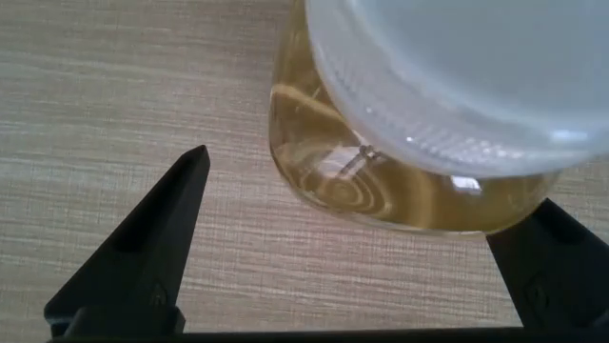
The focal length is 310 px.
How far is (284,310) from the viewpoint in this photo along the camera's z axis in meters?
0.18

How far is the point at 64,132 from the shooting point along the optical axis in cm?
21.0

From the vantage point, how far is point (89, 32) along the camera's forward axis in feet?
0.72

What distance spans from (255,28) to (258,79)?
0.04 meters

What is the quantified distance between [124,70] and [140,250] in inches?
7.20

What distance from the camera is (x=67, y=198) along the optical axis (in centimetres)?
20.4

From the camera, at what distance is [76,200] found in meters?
0.20

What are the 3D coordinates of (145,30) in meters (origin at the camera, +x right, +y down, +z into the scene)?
(-0.111, -0.096, 0.215)

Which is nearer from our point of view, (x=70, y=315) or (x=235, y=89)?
(x=70, y=315)

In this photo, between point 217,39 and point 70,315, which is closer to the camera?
point 70,315

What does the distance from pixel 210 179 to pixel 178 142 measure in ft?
0.11

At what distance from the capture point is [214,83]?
0.674ft

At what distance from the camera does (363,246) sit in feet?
0.61

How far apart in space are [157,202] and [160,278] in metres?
0.02

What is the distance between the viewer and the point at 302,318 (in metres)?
0.18

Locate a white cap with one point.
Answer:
(457, 67)

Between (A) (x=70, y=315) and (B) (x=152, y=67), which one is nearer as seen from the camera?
(A) (x=70, y=315)

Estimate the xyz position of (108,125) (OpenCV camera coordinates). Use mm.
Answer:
(-132, -30, 208)
